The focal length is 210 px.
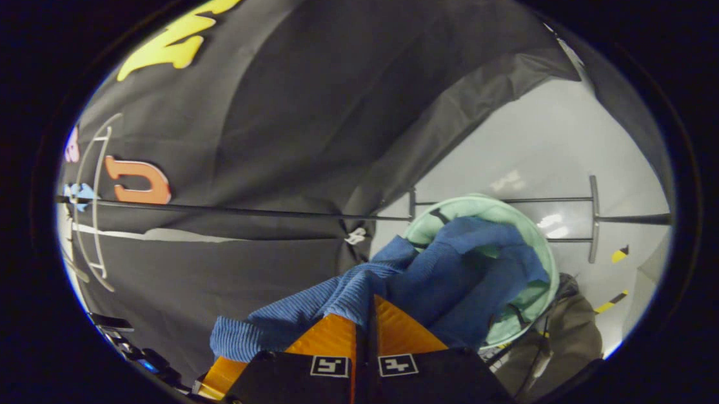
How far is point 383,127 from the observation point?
22.82 inches

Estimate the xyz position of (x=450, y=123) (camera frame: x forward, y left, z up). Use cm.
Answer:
(57.1, -28.5, 28.9)

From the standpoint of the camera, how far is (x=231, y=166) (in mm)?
532

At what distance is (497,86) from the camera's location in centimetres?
45.6

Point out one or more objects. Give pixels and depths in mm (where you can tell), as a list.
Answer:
- pale green laundry hamper [532,297]
- blue ribbed garment [440,270]
- grey floor [529,148]: 458 mm

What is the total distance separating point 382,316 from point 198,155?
0.630m

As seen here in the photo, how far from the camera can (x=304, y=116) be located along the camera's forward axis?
1.542 ft

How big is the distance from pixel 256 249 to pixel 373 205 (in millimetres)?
561

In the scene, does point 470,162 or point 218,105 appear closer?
point 218,105

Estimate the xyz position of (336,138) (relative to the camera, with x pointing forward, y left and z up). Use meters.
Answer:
(0.570, 0.067, 0.207)

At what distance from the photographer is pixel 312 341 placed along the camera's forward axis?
7.9 centimetres

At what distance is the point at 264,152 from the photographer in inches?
20.92

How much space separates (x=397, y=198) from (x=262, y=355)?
0.845 meters

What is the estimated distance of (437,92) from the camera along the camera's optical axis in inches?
19.64

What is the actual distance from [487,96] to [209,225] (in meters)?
1.184

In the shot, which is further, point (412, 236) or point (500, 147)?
point (500, 147)

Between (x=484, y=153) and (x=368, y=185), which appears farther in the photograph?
(x=368, y=185)

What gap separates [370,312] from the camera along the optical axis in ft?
0.373
